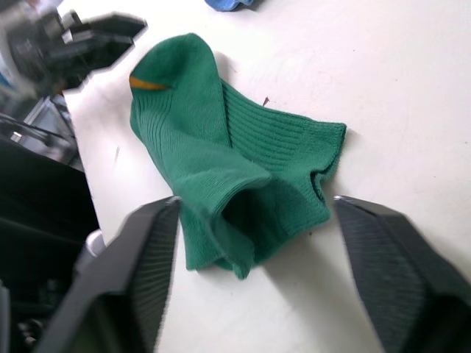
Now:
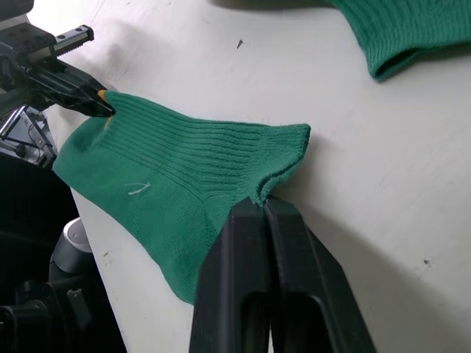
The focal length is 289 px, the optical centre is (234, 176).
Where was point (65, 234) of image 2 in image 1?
[88, 246]
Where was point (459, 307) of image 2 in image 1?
out of view
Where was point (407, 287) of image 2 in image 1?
out of view
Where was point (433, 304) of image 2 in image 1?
out of view
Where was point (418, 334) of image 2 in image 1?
out of view
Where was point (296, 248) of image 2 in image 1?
on the gripper
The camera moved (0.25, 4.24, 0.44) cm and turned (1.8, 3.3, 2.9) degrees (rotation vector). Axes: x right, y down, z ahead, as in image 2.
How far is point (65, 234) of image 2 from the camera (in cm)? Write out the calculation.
Same point in image 1: (88, 246)
Lens distortion: small
Without the rotation = (88, 246) rotated by (-1.8, -3.3, -2.9) degrees = (69, 266)
Disparity in y = 266 − 234 = 32 px
Pixels from centre = 266 − 176 = 90 px
Depth = (focal length × move down − pixels from centre × move ahead) / disparity = (289 × 4.24 − 90 × 0.44) / 32 = (1225.36 − 39.6) / 32 = 1185.76 / 32 = 37.1 cm
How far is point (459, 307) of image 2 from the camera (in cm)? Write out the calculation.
Same point in image 1: out of view, so can't triangulate
Estimated depth ≈ 8.4 cm
